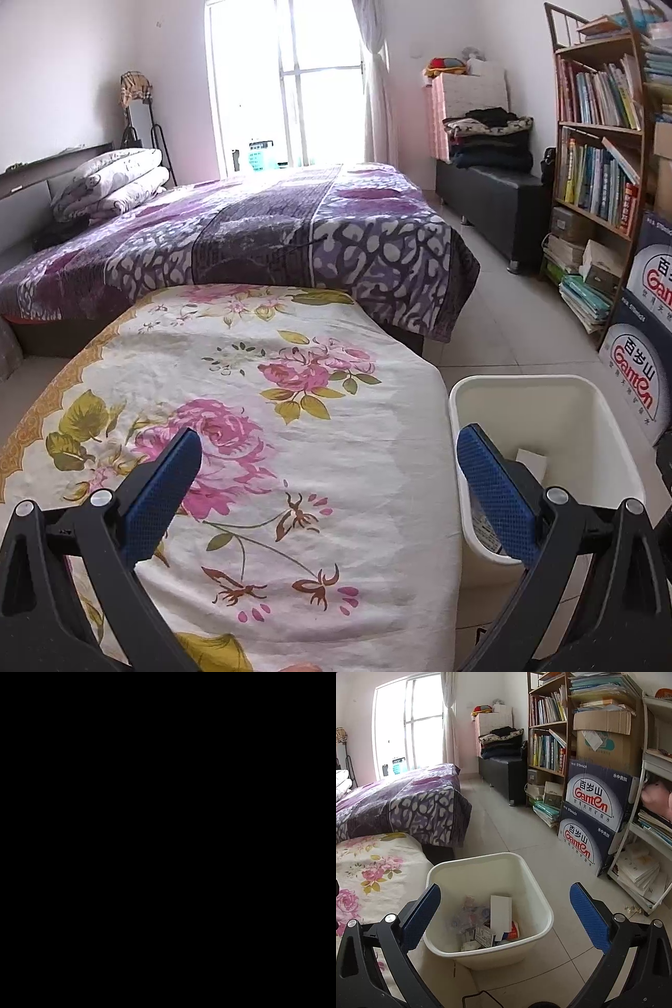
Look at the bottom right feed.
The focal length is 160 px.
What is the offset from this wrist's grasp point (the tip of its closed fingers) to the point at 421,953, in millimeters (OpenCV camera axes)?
(-134, 141, 50)

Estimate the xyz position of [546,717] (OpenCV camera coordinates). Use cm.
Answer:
(25.9, -77.1, 75.4)

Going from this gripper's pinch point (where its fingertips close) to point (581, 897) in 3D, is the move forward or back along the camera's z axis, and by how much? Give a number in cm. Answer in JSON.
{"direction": "back", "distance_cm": 4.2}

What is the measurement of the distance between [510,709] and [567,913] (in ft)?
7.63

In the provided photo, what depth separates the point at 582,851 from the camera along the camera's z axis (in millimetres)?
724

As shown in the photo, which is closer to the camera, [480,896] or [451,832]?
[480,896]

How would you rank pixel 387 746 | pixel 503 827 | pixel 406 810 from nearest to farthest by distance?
1. pixel 406 810
2. pixel 503 827
3. pixel 387 746

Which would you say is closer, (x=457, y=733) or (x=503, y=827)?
(x=503, y=827)

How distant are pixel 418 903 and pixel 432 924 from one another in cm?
21.3

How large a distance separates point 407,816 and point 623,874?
91.3cm

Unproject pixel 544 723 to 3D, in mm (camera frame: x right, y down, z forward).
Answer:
(258, -750, 798)

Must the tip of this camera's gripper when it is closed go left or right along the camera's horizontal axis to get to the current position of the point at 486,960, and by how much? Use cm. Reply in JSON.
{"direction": "left", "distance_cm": 4.0}

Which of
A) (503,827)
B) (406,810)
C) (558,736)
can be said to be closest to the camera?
(406,810)

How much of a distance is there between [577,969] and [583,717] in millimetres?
950

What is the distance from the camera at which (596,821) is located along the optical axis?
600 millimetres

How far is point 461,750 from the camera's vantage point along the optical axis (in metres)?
2.14

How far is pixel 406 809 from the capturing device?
53.2 cm

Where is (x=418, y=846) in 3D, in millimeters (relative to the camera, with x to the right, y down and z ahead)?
(-311, 24, 525)

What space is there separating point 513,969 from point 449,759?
2512 mm

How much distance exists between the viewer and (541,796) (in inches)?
42.18

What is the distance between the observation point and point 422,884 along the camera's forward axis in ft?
0.99

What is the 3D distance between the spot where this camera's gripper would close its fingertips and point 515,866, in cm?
25.5

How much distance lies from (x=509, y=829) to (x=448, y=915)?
2.409 ft

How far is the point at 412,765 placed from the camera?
2096 mm

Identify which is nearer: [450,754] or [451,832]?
[451,832]

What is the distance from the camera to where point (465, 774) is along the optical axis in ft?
7.74

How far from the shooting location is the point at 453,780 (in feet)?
2.70
